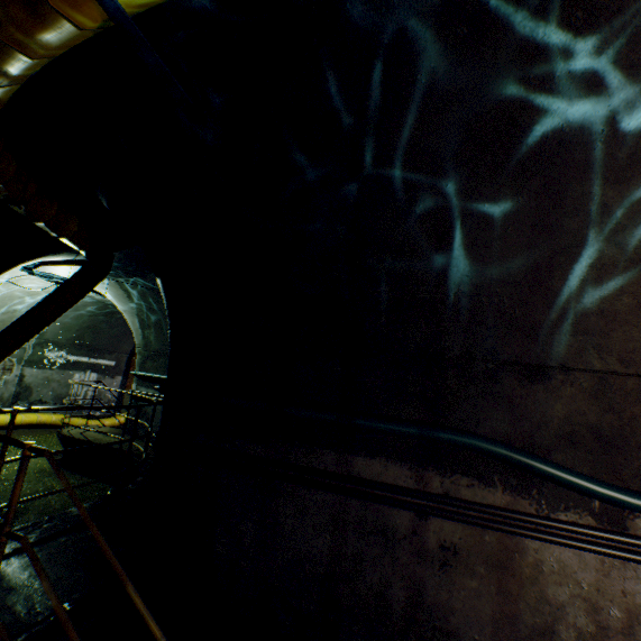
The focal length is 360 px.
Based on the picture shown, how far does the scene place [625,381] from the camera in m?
2.64

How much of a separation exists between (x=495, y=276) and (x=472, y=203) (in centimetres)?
58

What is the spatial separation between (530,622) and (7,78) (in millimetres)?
4930

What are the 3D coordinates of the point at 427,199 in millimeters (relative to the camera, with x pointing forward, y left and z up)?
(2644, -774, 886)

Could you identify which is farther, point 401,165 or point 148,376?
point 148,376

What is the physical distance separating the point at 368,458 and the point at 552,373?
5.14 feet

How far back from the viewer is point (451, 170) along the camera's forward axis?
249 centimetres

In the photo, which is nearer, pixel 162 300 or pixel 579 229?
pixel 579 229

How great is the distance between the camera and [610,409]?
8.72 feet

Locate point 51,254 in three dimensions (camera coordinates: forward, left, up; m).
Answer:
(6.20, 4.78, 1.18)

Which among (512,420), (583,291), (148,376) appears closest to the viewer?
(583,291)

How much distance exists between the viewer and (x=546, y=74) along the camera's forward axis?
201 centimetres

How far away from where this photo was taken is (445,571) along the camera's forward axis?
2750mm

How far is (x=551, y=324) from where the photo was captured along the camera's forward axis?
8.97 ft

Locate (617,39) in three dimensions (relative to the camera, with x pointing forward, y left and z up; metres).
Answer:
(1.84, -1.49, 1.41)

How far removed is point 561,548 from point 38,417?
46.2ft

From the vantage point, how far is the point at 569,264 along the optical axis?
259 cm

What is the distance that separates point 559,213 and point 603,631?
110 inches

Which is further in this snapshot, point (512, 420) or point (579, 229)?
point (512, 420)

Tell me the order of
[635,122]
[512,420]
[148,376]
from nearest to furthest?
[635,122] < [512,420] < [148,376]

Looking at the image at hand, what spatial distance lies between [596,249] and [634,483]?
5.36 feet

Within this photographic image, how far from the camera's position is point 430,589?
2750 mm

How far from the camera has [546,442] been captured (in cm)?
274
